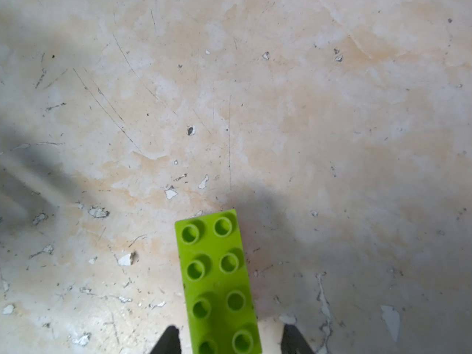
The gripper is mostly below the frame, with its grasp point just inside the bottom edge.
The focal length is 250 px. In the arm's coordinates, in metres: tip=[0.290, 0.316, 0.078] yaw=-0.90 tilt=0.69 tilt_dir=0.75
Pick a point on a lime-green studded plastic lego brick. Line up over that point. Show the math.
Lime-green studded plastic lego brick: pixel (216, 285)
Going straight down, the gripper lands at: (226, 330)
Gap right in the image ~ -0.004 m
Gap up in the image ~ 0.017 m
Image right, in the arm's axes = (cos(yaw), sin(yaw)) = (cos(-0.90), sin(-0.90)) = (0.622, -0.783)
Image up, in the arm's axes = (-sin(yaw), cos(yaw)) = (0.783, 0.622)
Move = gap right * image right + gap up * image up = -0.004 * (0.622, -0.783) + 0.017 * (0.783, 0.622) = (0.011, 0.014) m
Goal = tip + move = (0.290, 0.316) + (0.011, 0.014) = (0.301, 0.330) m
Length of the move = sqrt(0.011**2 + 0.014**2) = 0.018 m
Lined up before moving (within 0.02 m)? 0.018 < 0.02, so yes
